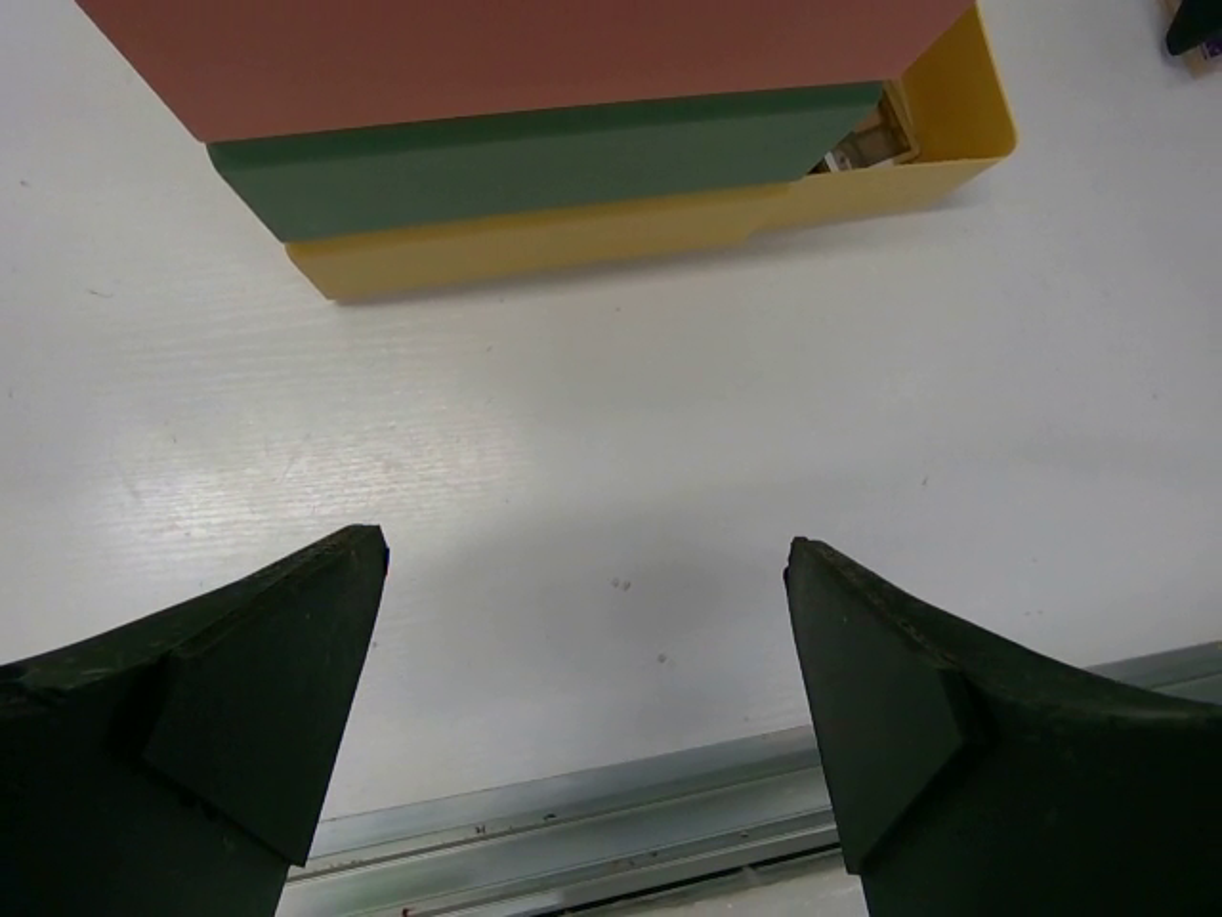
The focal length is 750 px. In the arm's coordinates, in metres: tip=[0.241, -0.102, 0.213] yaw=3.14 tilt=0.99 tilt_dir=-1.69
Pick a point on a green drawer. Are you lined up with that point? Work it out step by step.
Green drawer: pixel (337, 182)
Where the gripper would land if lowered straight down: (526, 543)
Offset right in the picture ≈ -0.063 m
Offset up in the picture ≈ 0.104 m
Picture right, in the arm's axes = (cos(yaw), sin(yaw)) = (cos(3.14), sin(3.14)) = (-1.000, 0.002)
Picture up, in the arm's axes = (-sin(yaw), cos(yaw)) = (-0.002, -1.000)
Move = offset right × picture right + offset up × picture up = -0.063 × (-1.000, 0.002) + 0.104 × (-0.002, -1.000) = (0.063, -0.104) m
Target = tip + move = (0.241, -0.102) + (0.063, -0.104) = (0.304, -0.206) m
Distance to move = √(0.063² + (-0.104)²) = 0.122 m
Lined up (within 0.02 m)? 0.122 ≥ 0.02, so no
